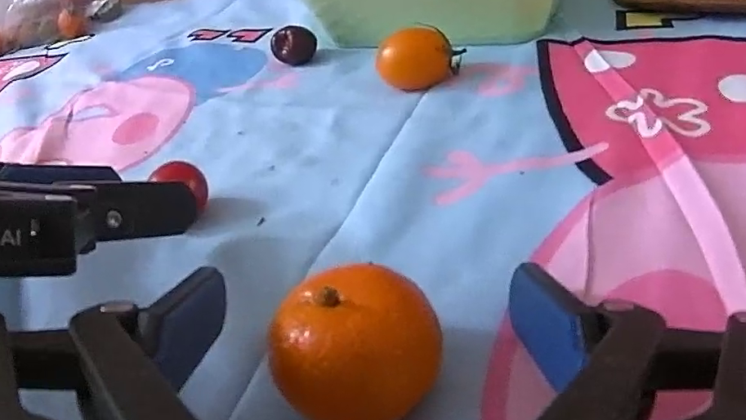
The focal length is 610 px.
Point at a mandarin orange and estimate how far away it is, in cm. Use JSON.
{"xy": [355, 347], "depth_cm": 12.3}
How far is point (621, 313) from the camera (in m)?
0.089
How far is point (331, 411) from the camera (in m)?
0.123
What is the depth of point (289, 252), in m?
0.199
